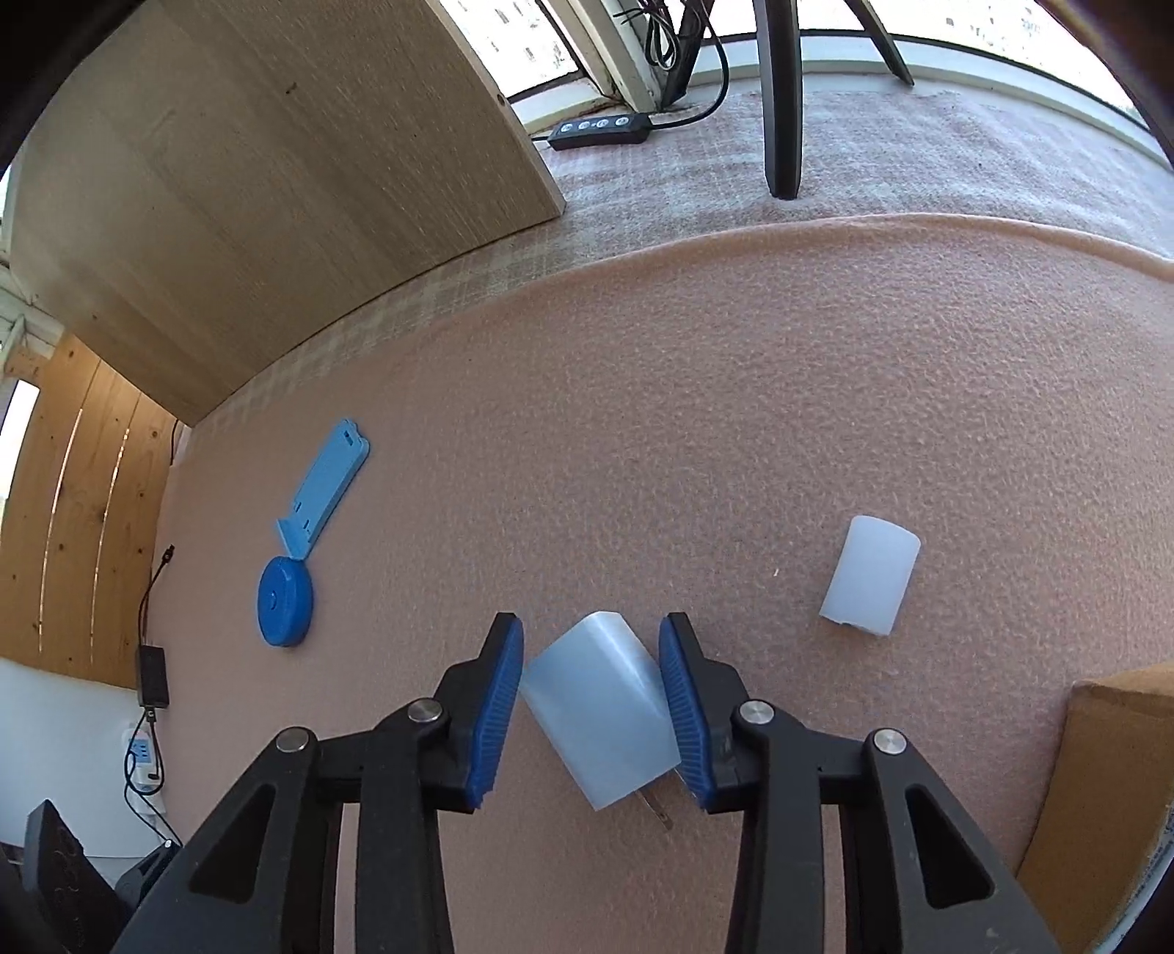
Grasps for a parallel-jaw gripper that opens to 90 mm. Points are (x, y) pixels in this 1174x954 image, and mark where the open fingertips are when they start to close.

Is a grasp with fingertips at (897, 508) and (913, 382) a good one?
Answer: No

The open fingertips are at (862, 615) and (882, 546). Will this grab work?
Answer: No

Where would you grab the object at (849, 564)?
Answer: [[799, 551], [933, 605]]

